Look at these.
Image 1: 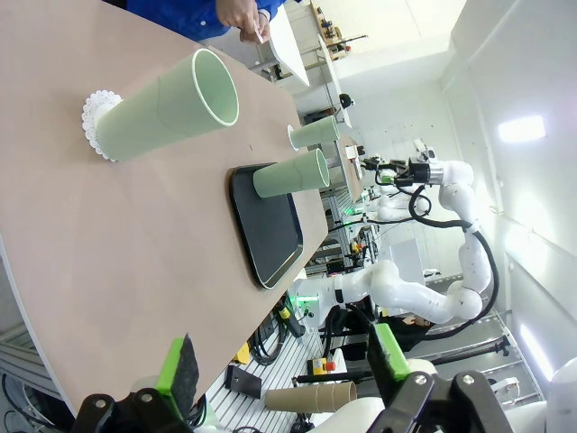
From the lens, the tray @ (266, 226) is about 0.74 m away.
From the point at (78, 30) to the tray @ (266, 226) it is 0.55 m.
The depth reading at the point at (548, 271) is 2.54 m.
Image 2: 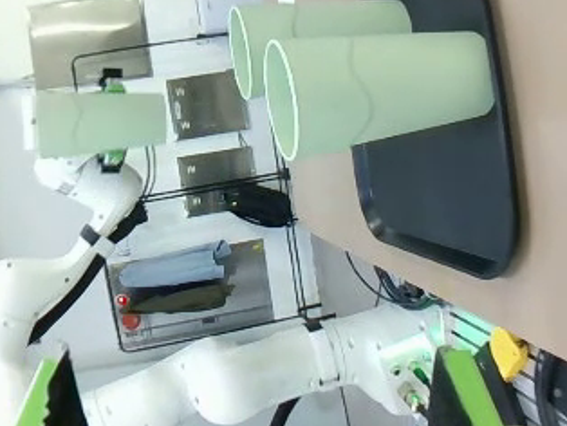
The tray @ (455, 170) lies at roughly 0.55 m from the camera.
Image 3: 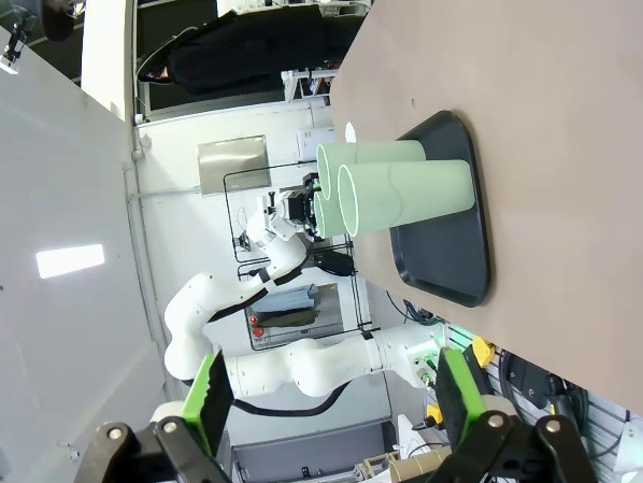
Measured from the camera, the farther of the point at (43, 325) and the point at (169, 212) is the point at (169, 212).
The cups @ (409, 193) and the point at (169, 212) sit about 4.22 m from each other.
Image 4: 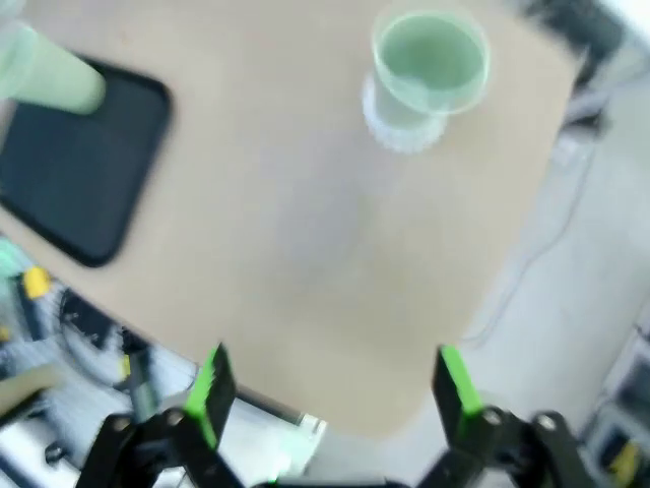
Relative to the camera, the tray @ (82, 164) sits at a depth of 0.41 m.
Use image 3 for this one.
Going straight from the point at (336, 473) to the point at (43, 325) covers 4.20 m.
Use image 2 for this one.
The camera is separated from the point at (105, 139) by 0.81 m.
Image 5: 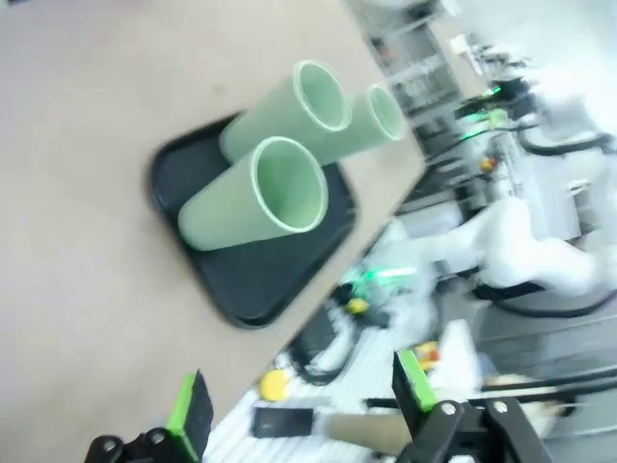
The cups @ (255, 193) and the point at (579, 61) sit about 4.62 m from each other.
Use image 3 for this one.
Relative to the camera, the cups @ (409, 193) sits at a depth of 0.43 m.
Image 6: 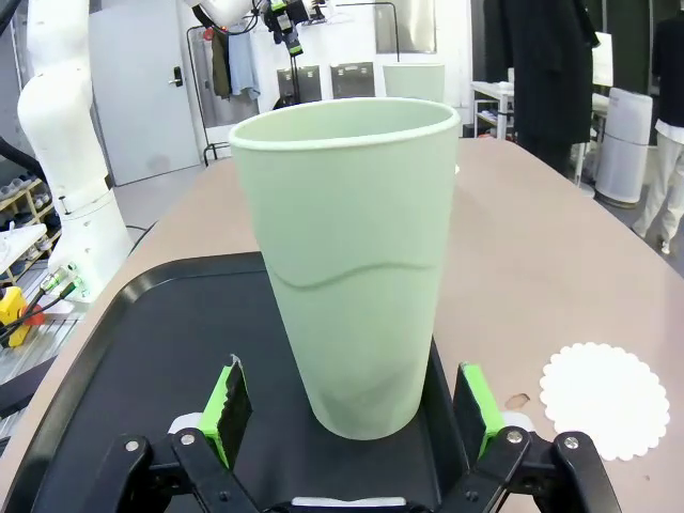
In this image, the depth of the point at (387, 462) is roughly 0.18 m.
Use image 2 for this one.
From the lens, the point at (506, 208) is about 0.46 m away.
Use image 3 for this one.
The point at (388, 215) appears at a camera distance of 0.43 m.
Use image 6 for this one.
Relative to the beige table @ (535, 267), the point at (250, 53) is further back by 2.89 m.
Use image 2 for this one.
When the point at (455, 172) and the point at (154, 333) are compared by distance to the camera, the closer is the point at (455, 172).
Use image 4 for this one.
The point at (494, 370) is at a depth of 1.35 m.
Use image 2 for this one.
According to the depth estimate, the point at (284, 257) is 4.45 m from the camera.
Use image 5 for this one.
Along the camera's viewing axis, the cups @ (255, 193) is 0.27 m out.
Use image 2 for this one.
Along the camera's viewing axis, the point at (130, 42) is 4.18 m out.
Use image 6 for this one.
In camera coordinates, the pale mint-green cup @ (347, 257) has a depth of 0.12 m.
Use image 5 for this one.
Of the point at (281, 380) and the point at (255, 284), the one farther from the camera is the point at (281, 380).
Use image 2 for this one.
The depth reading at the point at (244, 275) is 4.41 m.
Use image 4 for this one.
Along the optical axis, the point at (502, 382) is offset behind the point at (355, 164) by 0.95 m.
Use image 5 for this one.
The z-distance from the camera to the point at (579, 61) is 2.83 m.
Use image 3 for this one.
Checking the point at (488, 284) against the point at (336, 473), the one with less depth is the point at (488, 284).
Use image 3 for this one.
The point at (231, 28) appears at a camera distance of 2.10 m.
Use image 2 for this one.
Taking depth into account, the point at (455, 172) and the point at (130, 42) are 3.96 m apart.
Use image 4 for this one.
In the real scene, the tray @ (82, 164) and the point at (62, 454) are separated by 0.69 m, point to point.
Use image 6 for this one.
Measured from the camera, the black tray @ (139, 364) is 0.25 m away.
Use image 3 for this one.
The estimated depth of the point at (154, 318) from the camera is 4.07 m.
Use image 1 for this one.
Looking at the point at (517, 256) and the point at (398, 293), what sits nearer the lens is the point at (398, 293).
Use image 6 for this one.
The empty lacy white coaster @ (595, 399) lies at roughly 0.20 m from the camera.
